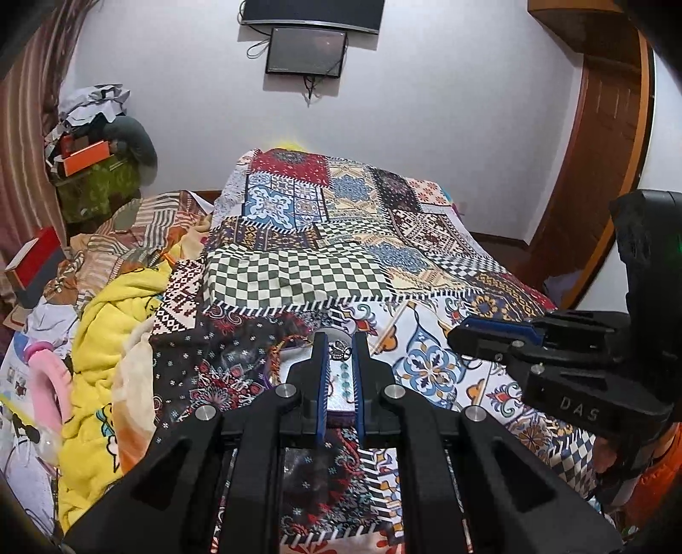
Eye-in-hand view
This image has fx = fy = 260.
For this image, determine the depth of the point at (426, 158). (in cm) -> 150.9
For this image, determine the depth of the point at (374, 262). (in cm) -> 39.8
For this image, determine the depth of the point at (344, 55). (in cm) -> 105.1
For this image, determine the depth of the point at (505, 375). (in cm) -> 25.7
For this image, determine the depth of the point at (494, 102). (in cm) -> 126.1
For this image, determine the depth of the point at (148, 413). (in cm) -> 19.9
